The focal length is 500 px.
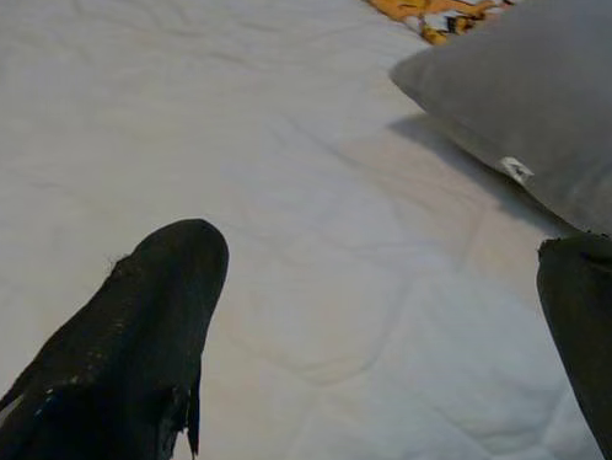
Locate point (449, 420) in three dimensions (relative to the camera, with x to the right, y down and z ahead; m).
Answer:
(0.088, 0.117, 0.306)

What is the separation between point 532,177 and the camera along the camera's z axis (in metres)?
0.369

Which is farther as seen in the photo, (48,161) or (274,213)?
(48,161)

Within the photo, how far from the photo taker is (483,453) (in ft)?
0.986

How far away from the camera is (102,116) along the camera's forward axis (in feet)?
1.906

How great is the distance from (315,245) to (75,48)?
0.545m

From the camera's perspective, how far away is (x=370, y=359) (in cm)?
32.6

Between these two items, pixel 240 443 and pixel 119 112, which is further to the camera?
pixel 119 112

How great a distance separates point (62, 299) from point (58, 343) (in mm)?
343

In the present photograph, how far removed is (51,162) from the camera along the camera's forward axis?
0.515 m

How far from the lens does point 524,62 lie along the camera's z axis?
377mm

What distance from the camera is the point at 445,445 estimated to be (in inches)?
11.77

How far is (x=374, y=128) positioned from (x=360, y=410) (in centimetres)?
31.2

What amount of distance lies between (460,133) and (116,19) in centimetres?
63.6

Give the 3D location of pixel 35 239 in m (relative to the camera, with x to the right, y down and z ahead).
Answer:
(-0.222, 0.007, 0.429)

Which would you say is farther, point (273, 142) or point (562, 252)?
point (273, 142)

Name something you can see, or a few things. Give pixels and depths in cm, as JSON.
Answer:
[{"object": "small white tag", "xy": [515, 171], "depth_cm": 38.2}]

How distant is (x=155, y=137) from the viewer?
54.1cm
